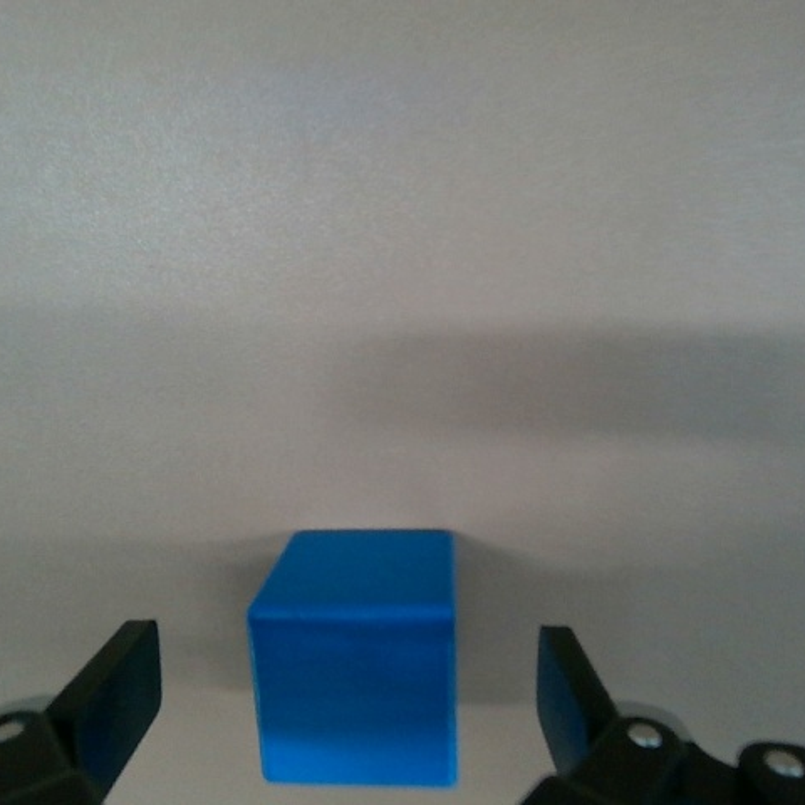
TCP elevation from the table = 3.9 centimetres
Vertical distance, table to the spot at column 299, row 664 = 4.6 centimetres
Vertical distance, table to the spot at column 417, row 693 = 4.6 centimetres
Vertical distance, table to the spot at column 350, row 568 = 2.3 centimetres
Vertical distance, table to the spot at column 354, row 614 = 4.4 centimetres
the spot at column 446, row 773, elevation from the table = 4.7 centimetres
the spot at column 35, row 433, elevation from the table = 0.0 centimetres
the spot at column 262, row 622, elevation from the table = 4.6 centimetres
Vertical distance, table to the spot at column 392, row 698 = 4.6 centimetres
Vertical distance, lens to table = 18.6 centimetres
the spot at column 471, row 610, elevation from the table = 0.0 centimetres
